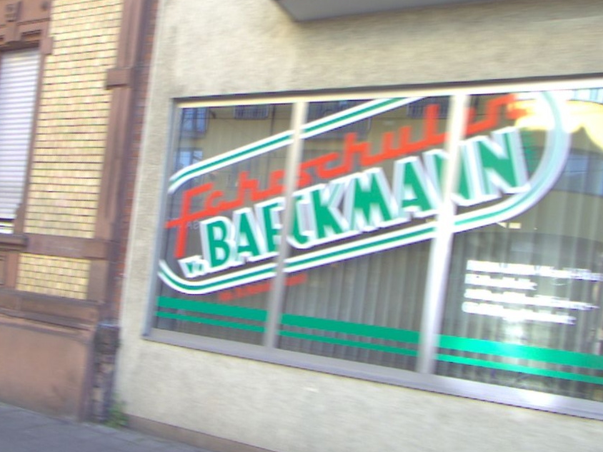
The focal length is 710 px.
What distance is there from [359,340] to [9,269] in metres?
3.99

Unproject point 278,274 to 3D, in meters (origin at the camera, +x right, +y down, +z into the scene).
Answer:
(-0.22, 0.42, 6.33)

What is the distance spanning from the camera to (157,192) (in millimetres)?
7001

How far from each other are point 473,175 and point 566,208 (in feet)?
2.49

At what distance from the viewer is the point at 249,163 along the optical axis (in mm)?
7086

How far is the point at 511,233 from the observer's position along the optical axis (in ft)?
19.6

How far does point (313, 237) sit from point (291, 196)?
0.42 meters

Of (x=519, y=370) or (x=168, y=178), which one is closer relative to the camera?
(x=519, y=370)

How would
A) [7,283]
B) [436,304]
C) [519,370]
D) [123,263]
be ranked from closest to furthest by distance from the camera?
1. [519,370]
2. [436,304]
3. [123,263]
4. [7,283]

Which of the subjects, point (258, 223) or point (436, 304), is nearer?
point (436, 304)

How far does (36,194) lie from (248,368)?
317 cm

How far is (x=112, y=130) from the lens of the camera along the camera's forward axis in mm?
7180

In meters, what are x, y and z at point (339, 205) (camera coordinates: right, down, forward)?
(0.33, -0.18, 6.58)

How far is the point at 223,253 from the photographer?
6.65 meters

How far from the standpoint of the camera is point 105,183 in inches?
281

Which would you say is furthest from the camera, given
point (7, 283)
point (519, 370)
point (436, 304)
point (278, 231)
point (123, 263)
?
point (7, 283)

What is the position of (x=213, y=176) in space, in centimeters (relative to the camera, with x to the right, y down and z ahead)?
(-91, -49, 725)

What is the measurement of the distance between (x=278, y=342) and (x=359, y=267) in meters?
0.99

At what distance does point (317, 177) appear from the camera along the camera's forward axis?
674 centimetres

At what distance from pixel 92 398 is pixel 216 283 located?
172 centimetres

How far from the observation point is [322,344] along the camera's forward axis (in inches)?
253

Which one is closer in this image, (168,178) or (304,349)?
(304,349)

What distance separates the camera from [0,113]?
8286 millimetres
